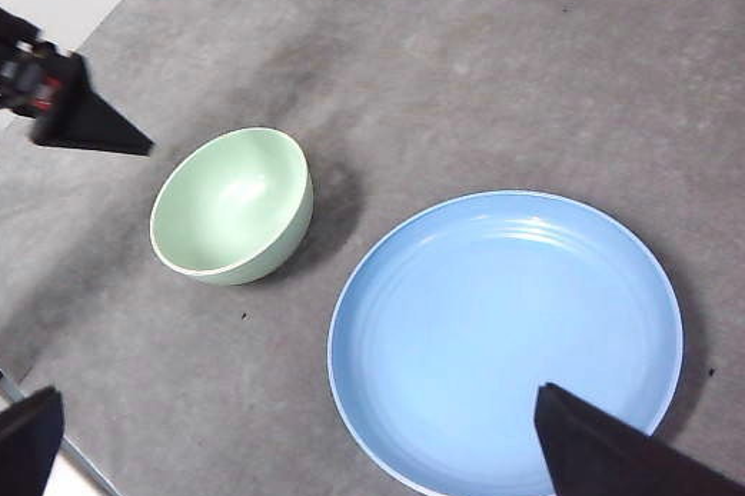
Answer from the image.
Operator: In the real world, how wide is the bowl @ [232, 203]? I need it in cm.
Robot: 13 cm
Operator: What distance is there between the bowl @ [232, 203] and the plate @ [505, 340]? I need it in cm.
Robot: 26 cm
